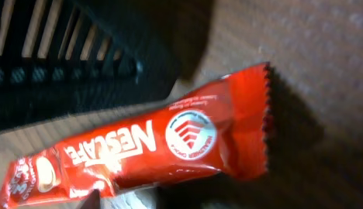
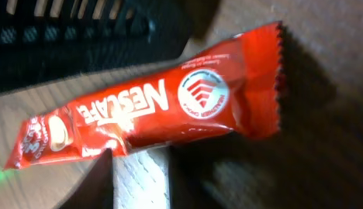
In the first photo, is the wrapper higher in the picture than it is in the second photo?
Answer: no
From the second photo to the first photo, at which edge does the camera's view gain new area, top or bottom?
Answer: top
